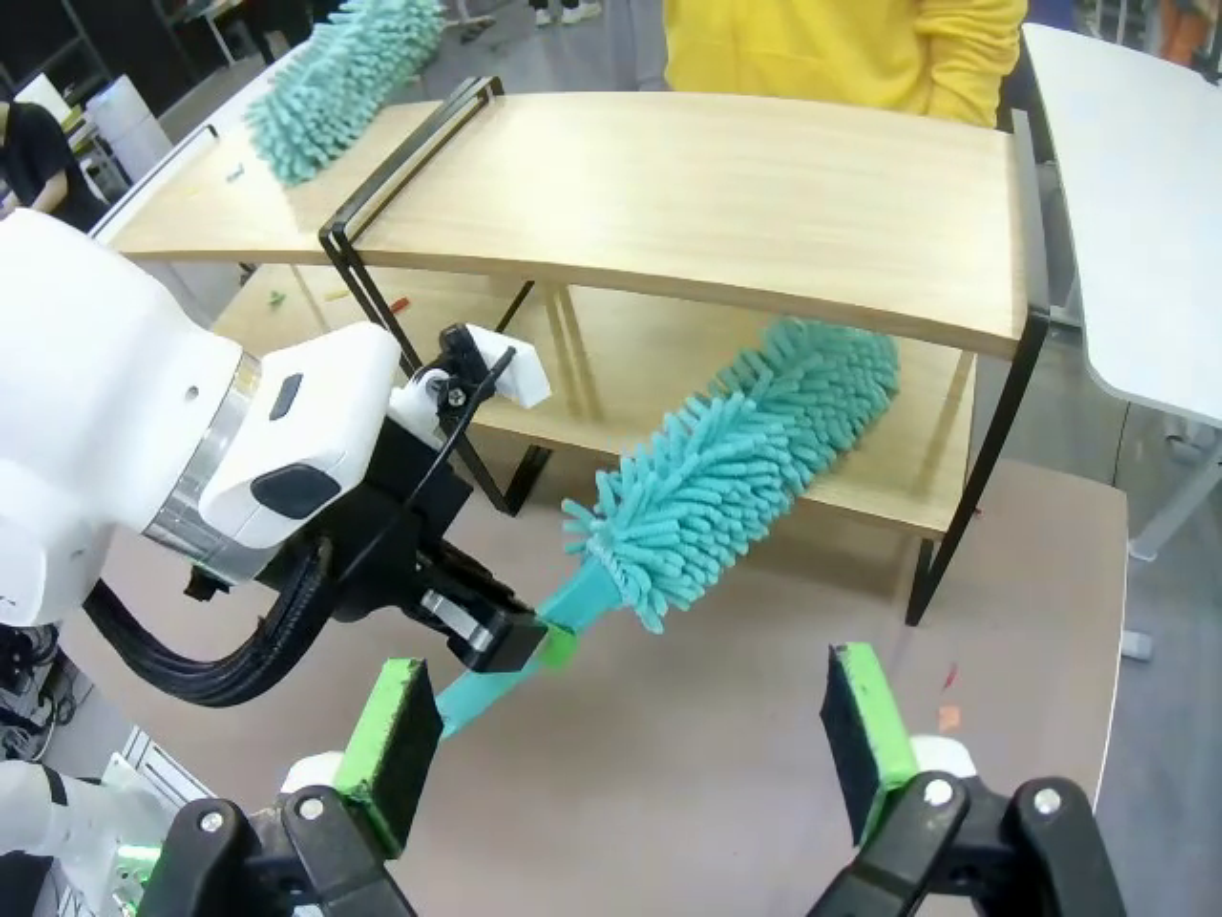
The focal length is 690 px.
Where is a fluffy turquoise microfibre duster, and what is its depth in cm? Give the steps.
Location: (684, 505)
Endpoints: (665, 422), (766, 534)
Apparent size = √((766 − 665)² + (534 − 422)²) = 151 px
True size ≈ 9.3 cm
Distance = focal length × true size / apparent size = 690 × 9.3 / 151 = 42.5 cm
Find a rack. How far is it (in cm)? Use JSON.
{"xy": [634, 230], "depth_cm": 36.1}
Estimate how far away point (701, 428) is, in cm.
40.6
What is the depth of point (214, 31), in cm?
321.5
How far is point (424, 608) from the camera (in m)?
0.29
